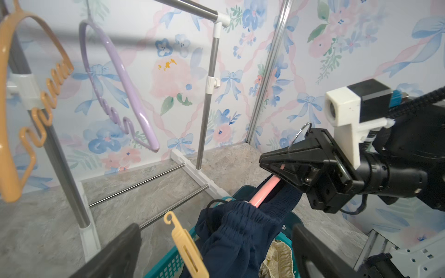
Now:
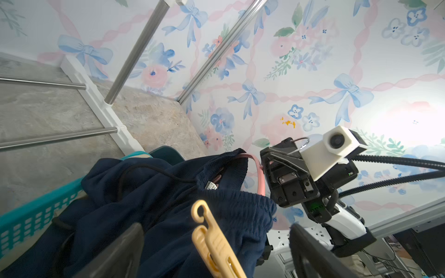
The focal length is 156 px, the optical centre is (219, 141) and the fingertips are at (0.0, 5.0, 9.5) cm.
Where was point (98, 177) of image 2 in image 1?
[202, 223]
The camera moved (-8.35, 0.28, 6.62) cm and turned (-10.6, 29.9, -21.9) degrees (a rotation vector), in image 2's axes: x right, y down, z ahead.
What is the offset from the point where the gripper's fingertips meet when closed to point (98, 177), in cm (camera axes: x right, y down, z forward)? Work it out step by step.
In image 1: (202, 223)
Lens distortion: small, but non-square pixels can throw off triangulation
Depth ≈ 26.2 cm
Right of the camera ≈ -20.3 cm
Down from the camera ≈ 5.6 cm
Offset = (right, down, depth) − fingertips = (-20.3, 5.6, 26.2) − (0.0, 5.0, 9.5) = (-20.3, 0.6, 16.7) cm
Between the fingers? no
